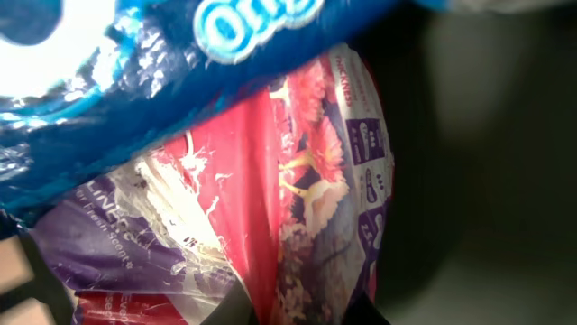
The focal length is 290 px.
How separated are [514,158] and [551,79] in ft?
0.092

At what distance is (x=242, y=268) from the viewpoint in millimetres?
64

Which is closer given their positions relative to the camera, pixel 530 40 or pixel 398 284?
pixel 530 40

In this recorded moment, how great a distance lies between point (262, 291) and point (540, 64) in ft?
0.375

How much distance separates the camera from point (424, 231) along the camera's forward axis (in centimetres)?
11.6

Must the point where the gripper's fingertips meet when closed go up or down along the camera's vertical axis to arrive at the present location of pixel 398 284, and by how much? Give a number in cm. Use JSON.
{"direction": "down", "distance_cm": 1.8}

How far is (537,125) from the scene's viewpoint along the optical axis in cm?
10.1

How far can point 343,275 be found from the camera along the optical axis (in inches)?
2.56

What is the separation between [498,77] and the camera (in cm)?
9.9

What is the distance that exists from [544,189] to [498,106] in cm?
3.4

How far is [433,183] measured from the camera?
0.361ft

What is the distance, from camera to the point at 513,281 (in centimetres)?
11.1

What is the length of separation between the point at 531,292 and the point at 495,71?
0.276ft

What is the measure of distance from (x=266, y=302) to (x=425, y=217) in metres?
0.077

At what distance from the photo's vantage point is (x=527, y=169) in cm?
10.4

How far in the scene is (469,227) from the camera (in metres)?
0.112

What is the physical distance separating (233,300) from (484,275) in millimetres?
103

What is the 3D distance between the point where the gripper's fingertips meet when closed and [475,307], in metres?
0.082

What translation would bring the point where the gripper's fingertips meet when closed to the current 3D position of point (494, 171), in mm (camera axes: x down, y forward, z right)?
(-31, 9, 74)

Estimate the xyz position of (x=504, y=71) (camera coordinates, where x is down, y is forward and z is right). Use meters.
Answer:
(-0.031, 0.098, 0.072)

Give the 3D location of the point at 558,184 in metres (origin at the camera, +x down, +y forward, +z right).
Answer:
(0.008, 0.103, 0.095)

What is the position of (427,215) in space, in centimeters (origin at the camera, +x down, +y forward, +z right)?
(2.0, 11.4, 5.3)
